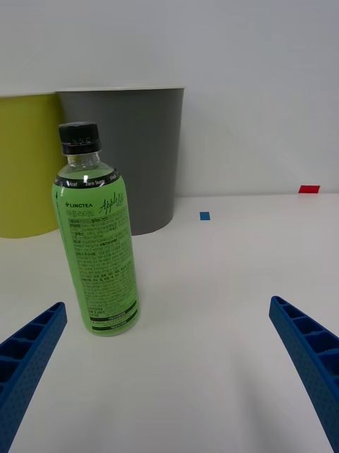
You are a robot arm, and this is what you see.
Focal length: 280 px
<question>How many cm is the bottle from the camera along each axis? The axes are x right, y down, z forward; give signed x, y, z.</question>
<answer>(-5.9, -1.6, 21.9)</answer>
